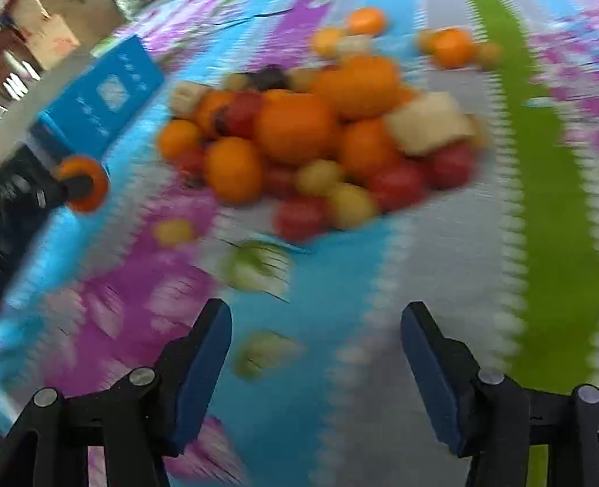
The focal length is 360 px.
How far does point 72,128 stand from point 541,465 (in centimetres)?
43.6

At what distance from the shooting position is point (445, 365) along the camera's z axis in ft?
0.25

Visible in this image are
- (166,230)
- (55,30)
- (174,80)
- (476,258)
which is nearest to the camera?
(476,258)

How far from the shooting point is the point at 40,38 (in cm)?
115.3

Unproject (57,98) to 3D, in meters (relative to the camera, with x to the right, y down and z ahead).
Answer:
(-0.257, -0.144, 0.283)

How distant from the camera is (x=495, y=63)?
0.21 meters

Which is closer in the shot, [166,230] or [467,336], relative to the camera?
[467,336]

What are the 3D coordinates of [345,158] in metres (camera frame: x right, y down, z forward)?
(0.024, -0.044, 0.178)

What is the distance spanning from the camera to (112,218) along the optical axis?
0.27 metres

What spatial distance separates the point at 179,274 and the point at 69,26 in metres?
1.71

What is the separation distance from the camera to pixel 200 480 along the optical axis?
0.396ft

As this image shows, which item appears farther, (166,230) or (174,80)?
(174,80)

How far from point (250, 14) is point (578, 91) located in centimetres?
48.4

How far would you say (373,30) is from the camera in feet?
0.97

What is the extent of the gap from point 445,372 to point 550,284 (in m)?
0.09

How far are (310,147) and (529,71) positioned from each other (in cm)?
18.1

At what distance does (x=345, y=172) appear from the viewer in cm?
18.1

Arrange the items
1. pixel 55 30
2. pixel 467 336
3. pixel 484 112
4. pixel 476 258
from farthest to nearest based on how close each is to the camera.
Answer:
pixel 55 30, pixel 484 112, pixel 476 258, pixel 467 336

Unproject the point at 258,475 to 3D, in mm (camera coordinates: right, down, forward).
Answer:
(-17, 93, 119)

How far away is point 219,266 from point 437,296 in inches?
4.61

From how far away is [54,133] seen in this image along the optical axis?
0.941 feet

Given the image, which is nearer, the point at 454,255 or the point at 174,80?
the point at 454,255

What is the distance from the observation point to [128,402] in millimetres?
65
